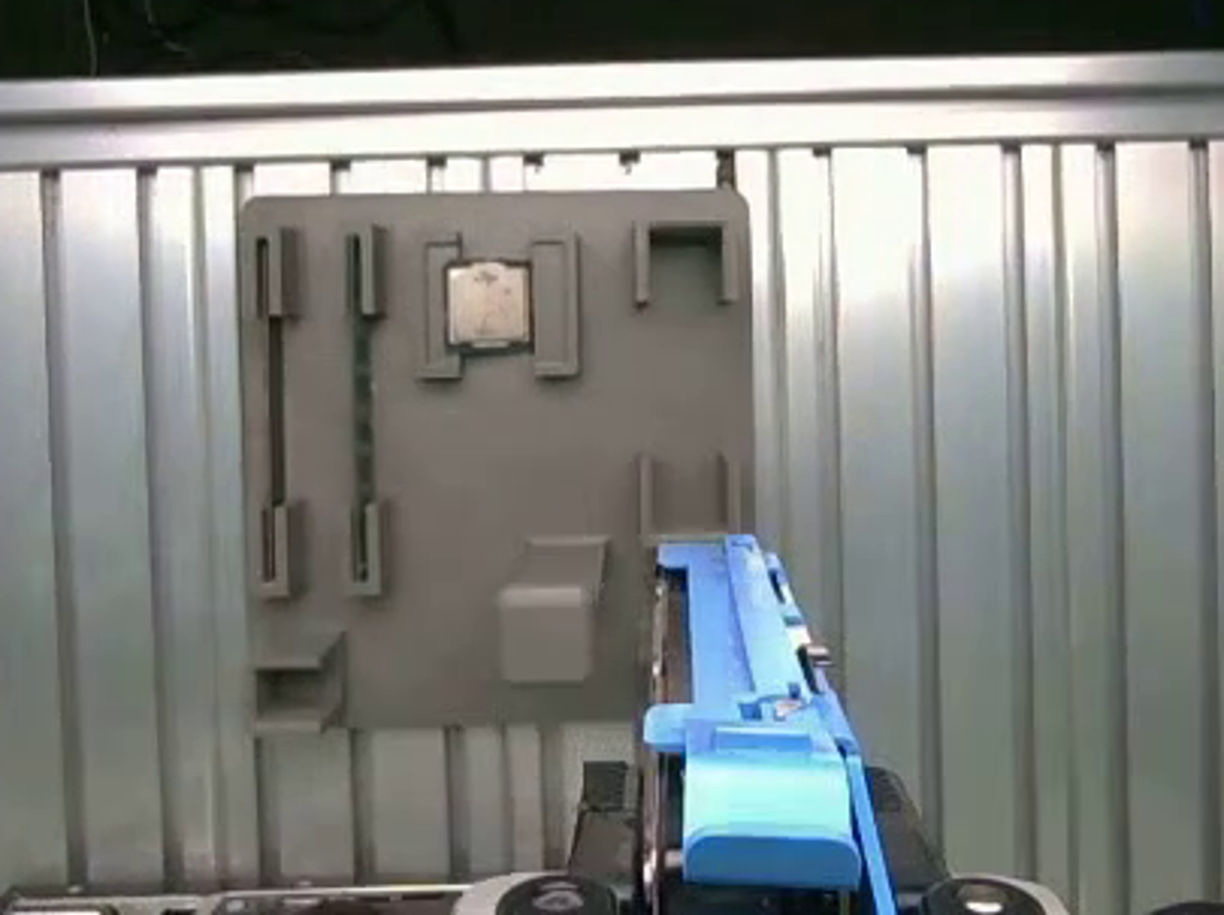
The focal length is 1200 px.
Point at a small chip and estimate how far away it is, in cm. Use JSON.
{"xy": [491, 309], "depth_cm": 47.7}
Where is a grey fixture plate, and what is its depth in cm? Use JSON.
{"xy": [503, 463], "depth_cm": 48.7}
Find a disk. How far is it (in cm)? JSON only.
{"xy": [735, 674], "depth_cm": 16.6}
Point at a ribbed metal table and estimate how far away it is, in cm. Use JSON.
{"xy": [1168, 520], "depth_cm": 50.4}
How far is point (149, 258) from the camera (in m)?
0.493
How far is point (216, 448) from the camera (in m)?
0.495
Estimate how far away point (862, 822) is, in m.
0.128
